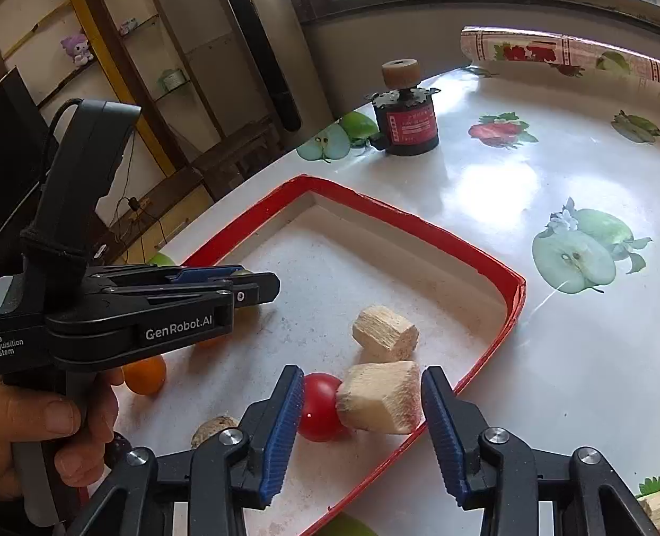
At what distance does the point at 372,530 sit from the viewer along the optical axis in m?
0.111

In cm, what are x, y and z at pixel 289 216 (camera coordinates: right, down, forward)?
(-3.5, -4.5, 28.0)

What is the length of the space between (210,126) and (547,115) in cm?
191.3

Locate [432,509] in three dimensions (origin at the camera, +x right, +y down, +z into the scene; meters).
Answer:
(0.043, 0.106, 0.109)

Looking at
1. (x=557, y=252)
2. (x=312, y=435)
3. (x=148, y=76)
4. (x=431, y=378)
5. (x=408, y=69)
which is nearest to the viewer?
(x=431, y=378)

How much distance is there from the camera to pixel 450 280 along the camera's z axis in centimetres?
18.6

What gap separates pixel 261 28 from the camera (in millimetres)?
1368

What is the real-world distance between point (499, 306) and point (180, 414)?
20.8 cm

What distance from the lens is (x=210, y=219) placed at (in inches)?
11.74

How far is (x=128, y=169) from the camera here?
65.37 inches

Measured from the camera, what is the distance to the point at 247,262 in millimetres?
263

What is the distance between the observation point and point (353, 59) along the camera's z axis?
1.596 m

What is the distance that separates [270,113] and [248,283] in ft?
6.372

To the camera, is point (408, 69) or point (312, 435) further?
point (408, 69)

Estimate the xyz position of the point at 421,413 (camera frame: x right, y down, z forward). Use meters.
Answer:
(0.039, 0.062, 0.126)

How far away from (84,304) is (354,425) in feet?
0.395

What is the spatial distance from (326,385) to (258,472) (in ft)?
0.241

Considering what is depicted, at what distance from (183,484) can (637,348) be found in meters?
0.211

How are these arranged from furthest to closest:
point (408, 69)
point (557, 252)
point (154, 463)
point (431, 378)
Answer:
point (408, 69), point (557, 252), point (431, 378), point (154, 463)

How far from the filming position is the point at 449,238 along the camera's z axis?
0.562 feet

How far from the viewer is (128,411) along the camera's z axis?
0.199 m

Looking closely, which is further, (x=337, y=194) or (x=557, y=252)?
(x=337, y=194)

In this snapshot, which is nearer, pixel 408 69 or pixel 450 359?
pixel 450 359
